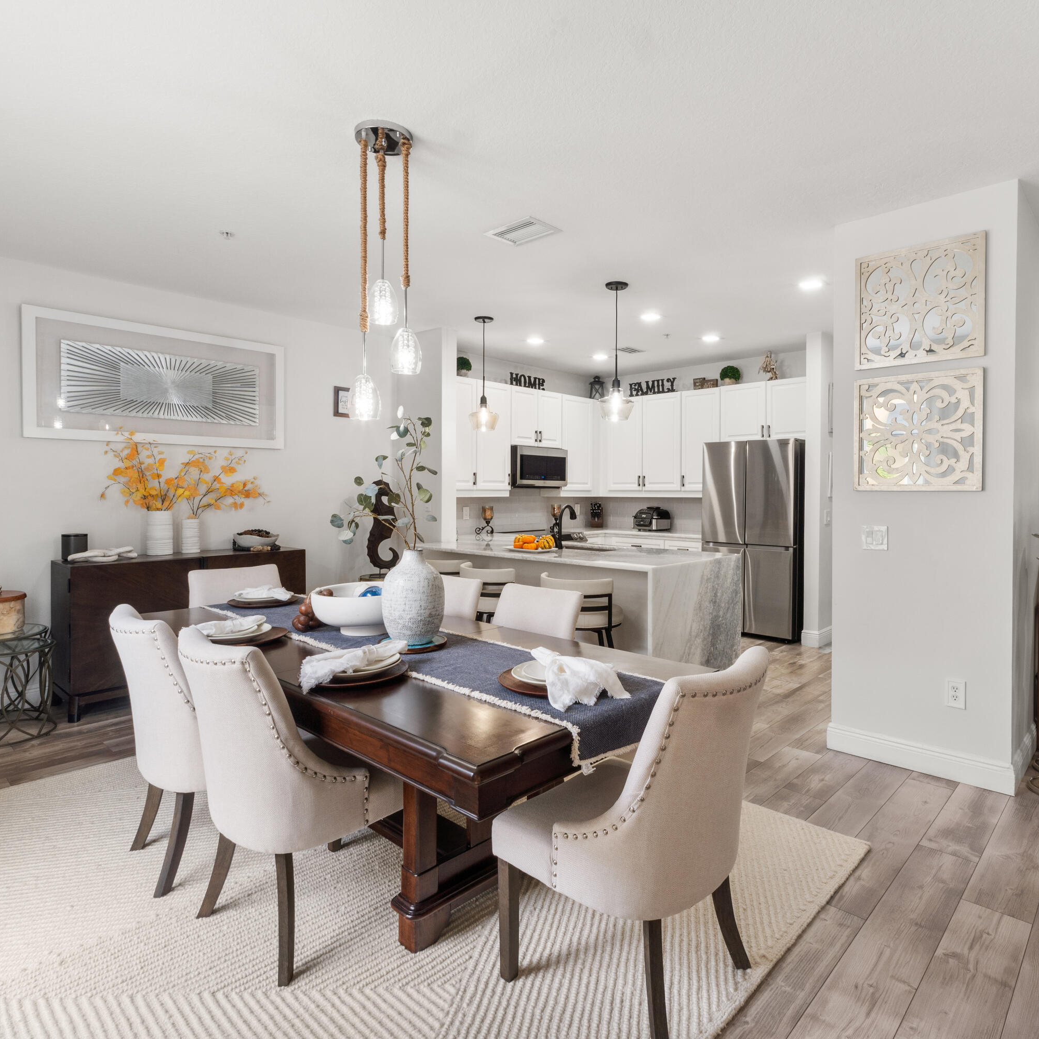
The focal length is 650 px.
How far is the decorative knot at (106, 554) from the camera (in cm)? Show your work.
Endpoints: (66, 558), (135, 552)
True span: about 44.3 cm
Apparent span = sqrt((135 - 66)^2 + (558 - 552)^2) = 69 px
Distance = focal length * true span / apparent span = 650 * 44.3 / 69 = 417.3 cm
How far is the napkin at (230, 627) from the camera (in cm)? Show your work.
Endpoints: (195, 626), (265, 620)
True span: about 28.3 cm
Apparent span = sqrt((265 - 195)^2 + (626 - 620)^2) = 70 px
Distance = focal length * true span / apparent span = 650 * 28.3 / 70 = 262.8 cm
